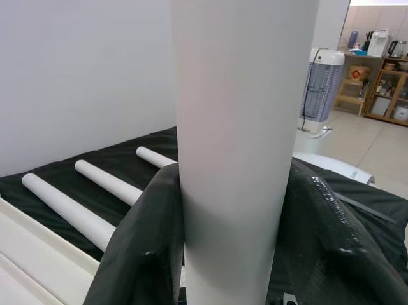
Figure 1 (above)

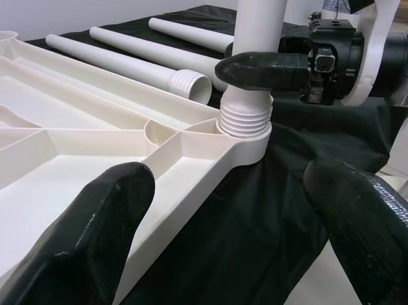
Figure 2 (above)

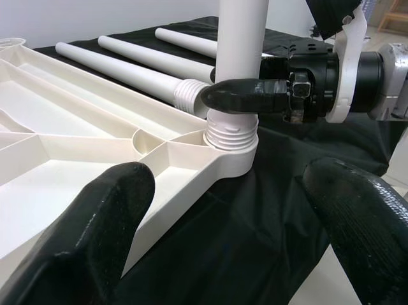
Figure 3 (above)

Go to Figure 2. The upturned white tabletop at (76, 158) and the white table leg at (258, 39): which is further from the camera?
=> the upturned white tabletop
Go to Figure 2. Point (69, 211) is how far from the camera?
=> approximately 6.3 centimeters
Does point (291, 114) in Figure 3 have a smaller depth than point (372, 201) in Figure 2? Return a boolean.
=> false
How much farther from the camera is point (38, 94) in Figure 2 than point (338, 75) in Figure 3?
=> 14.2 centimeters
